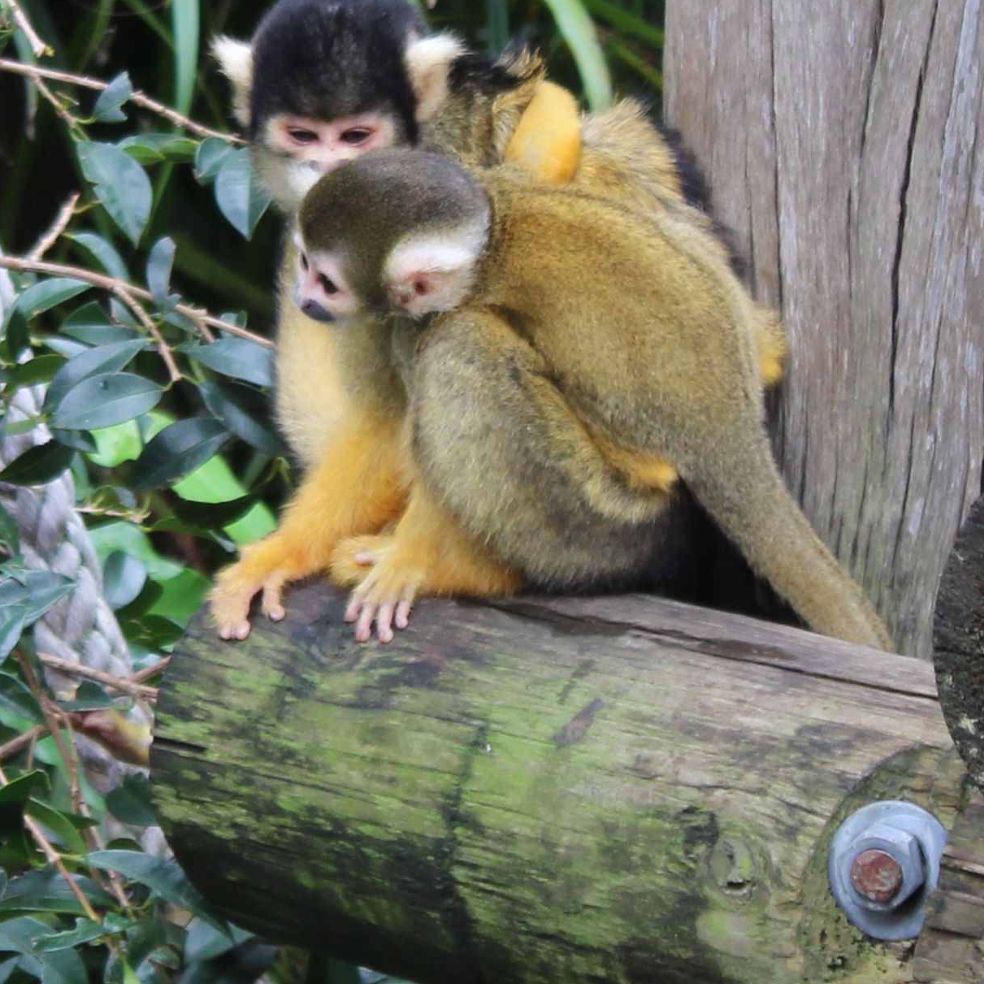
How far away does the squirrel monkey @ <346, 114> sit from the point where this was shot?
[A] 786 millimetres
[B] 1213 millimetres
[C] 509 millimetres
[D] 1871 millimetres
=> [A] 786 millimetres
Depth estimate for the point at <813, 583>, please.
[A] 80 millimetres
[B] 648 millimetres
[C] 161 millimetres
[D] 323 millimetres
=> [B] 648 millimetres
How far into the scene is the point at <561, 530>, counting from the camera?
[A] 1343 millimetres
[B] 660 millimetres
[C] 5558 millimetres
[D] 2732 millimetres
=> [B] 660 millimetres
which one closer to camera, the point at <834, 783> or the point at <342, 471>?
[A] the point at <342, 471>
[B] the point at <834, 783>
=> [B] the point at <834, 783>
